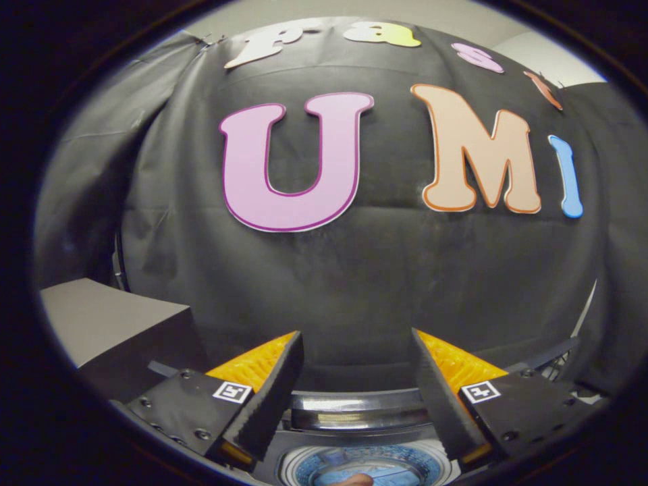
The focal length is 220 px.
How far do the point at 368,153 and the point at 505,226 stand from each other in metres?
0.234

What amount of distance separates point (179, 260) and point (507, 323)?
0.596 metres

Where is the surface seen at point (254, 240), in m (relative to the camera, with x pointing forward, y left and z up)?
(0.309, 0.101, 0.005)

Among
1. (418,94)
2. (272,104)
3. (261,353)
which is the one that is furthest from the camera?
(272,104)

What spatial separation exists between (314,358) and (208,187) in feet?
1.169

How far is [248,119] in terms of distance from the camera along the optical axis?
0.284m

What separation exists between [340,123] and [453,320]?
0.370 m

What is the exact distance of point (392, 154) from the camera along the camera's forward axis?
260 millimetres

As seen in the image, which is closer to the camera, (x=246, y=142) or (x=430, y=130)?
(x=430, y=130)

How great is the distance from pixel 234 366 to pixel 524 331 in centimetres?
47.1

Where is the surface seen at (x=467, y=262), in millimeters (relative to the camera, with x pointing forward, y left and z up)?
(264, -200, -31)

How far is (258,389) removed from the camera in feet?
0.254

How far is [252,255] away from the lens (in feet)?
1.024

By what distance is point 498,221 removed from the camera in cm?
24.6

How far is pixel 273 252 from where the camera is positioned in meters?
0.307

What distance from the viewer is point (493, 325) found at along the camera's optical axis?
10.54 inches

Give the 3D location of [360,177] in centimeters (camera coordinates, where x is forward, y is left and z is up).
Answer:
(27.1, -4.5, 9.8)

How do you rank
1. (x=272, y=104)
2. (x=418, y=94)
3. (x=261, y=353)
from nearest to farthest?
(x=261, y=353), (x=418, y=94), (x=272, y=104)

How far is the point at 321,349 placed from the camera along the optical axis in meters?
0.314

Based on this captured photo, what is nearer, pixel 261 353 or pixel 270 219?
pixel 261 353

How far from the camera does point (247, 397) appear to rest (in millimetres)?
66

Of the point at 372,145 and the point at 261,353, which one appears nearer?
the point at 261,353

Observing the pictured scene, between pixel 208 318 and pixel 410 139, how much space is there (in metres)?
0.456
